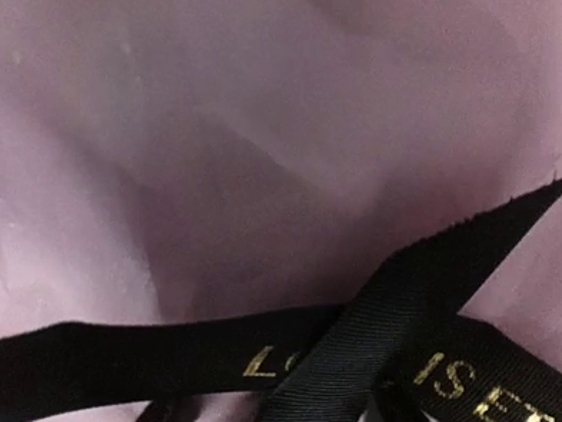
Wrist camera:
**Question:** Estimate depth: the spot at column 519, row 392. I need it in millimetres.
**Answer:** 82 mm

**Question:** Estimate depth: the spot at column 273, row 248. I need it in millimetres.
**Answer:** 74 mm

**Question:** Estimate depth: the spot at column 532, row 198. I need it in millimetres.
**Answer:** 69 mm

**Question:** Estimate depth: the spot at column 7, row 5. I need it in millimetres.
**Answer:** 58 mm

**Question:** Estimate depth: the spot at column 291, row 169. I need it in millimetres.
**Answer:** 68 mm

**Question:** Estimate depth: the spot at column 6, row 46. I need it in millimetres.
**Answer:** 61 mm

